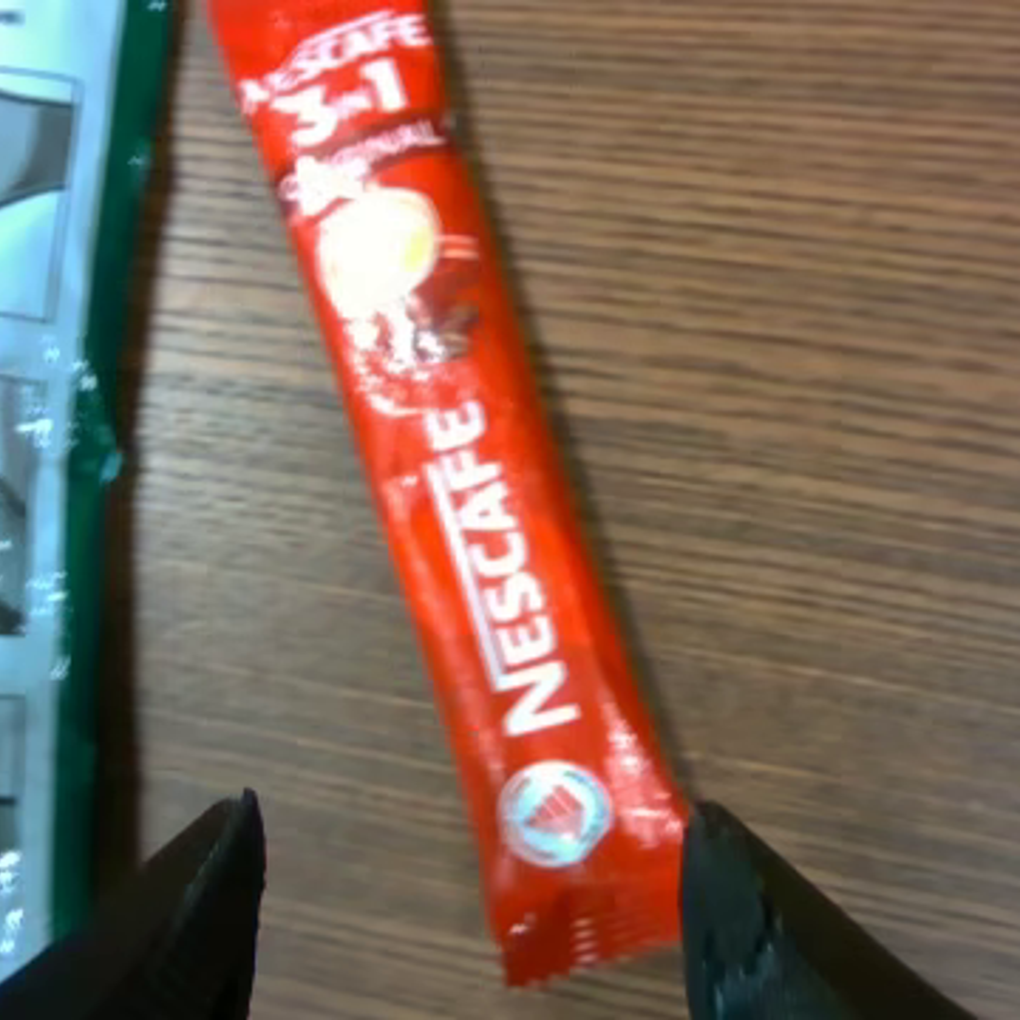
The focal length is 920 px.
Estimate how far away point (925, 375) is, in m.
0.133
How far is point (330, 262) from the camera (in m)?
0.135
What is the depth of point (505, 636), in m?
0.130
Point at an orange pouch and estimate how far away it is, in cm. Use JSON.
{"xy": [576, 808], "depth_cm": 12.7}
